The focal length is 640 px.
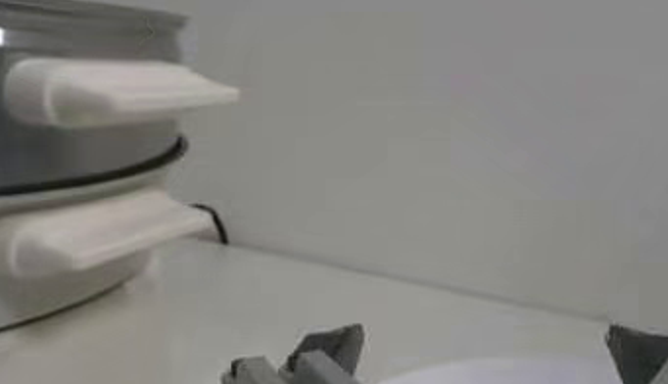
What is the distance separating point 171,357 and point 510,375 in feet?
0.738

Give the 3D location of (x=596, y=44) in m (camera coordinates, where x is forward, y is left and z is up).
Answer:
(0.504, -0.218, 0.124)

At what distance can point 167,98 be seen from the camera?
269 millimetres

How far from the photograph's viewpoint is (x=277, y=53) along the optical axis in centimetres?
62.2

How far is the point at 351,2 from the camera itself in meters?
0.584

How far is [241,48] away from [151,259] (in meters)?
0.308

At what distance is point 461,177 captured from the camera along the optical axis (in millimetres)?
573

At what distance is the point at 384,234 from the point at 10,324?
372 millimetres

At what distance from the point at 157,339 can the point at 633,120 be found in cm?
39.3

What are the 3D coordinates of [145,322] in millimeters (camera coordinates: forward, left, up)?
(366, 97, -69)

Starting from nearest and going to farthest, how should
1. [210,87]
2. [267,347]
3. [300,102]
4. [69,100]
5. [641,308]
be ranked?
[69,100]
[210,87]
[267,347]
[641,308]
[300,102]

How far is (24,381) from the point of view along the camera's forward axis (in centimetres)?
29.5

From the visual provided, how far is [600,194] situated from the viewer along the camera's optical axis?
527 mm

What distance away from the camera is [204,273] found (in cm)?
60.5

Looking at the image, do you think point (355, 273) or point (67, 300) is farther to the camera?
point (355, 273)

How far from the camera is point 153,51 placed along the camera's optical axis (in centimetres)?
32.1

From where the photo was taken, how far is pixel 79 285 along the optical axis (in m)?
0.311

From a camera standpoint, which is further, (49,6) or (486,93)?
(486,93)

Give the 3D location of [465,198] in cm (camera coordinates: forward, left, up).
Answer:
(57.6, -12.0, -0.6)

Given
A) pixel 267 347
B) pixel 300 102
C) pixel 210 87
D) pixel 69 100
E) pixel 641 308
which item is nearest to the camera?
pixel 69 100

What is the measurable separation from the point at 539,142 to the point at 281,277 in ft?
0.864

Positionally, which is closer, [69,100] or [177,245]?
[69,100]

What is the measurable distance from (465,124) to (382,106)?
3.08 inches
